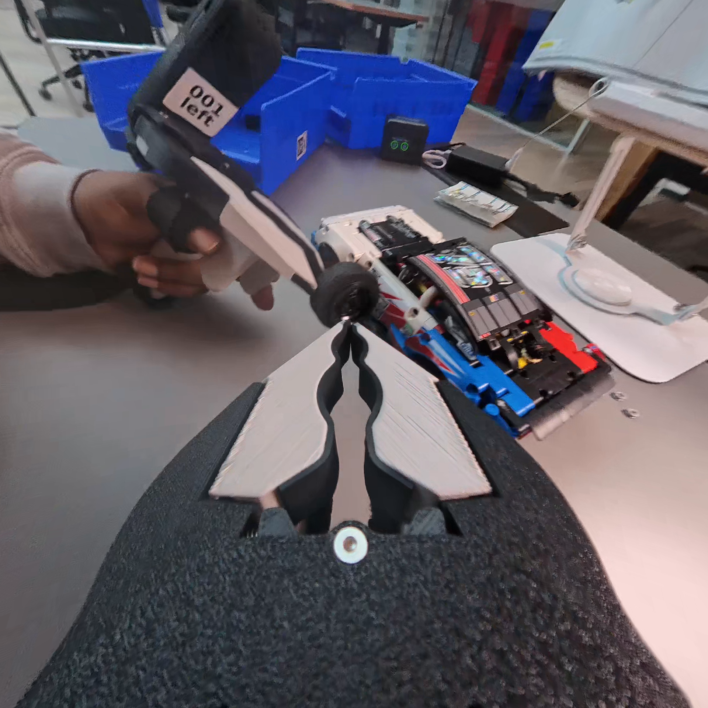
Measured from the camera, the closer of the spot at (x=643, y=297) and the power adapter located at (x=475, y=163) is the spot at (x=643, y=297).
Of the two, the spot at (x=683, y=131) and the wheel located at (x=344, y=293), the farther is the spot at (x=683, y=131).
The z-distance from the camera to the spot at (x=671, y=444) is 23.0 centimeters.
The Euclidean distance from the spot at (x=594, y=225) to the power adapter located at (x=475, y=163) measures 21.8 centimeters.
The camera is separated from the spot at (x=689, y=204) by 263.3 centimeters.
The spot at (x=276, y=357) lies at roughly 23.8 centimeters from the camera.
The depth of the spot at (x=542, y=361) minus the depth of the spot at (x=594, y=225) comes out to -26.5 centimeters.
